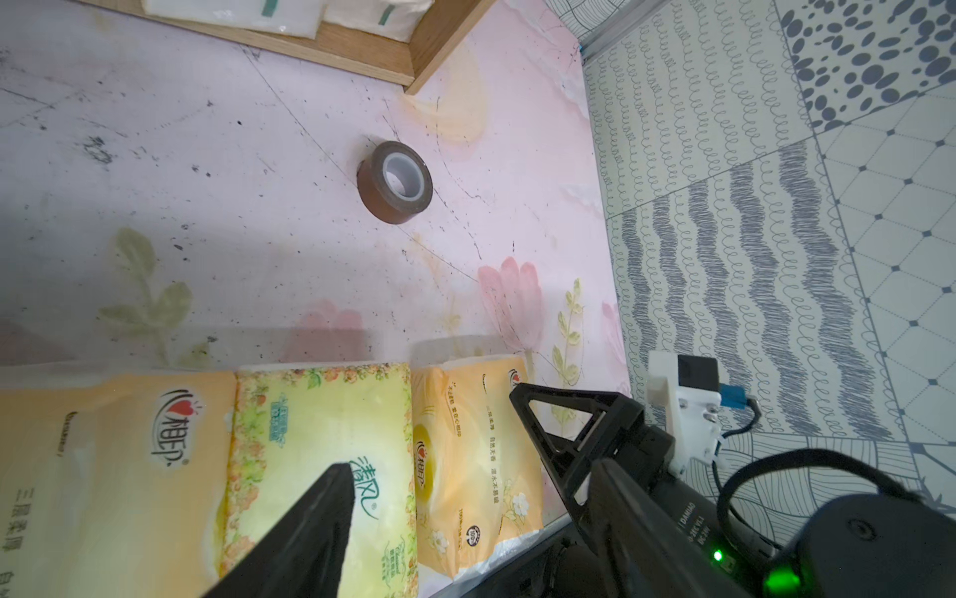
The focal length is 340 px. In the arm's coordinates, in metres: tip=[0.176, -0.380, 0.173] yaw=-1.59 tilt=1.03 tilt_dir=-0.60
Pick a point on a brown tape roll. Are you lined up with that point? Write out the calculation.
Brown tape roll: pixel (393, 171)
Going straight down, the gripper lands at: (328, 451)
Offset right in the image ~ 0.031 m
Offset up in the image ~ 0.187 m
Image right, in the arm's axes = (cos(yaw), sin(yaw)) = (cos(-1.59), sin(-1.59)) = (-0.019, -1.000)
Image up, in the arm's axes = (-sin(yaw), cos(yaw)) = (1.000, -0.019)
Move = offset right * image right + offset up * image up = 0.031 * (-0.019, -1.000) + 0.187 * (1.000, -0.019) = (0.186, -0.035) m
Target = tip + move = (0.176, -0.380) + (0.186, -0.035) = (0.362, -0.415) m
Length of the move = sqrt(0.186**2 + (-0.035)**2) = 0.189 m
Lined up (within 0.02 m)? 0.189 >= 0.02, so no
